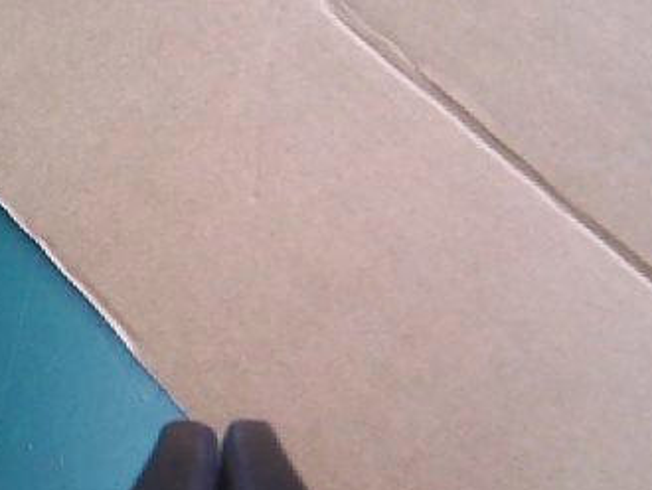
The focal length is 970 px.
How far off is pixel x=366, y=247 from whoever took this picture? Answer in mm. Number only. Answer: 249
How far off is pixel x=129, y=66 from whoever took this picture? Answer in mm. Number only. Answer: 262
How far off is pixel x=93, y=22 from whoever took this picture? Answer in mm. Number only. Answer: 267
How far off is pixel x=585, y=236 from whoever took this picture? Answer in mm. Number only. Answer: 251
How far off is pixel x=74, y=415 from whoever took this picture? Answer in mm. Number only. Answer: 239
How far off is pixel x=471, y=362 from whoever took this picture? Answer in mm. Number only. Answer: 241
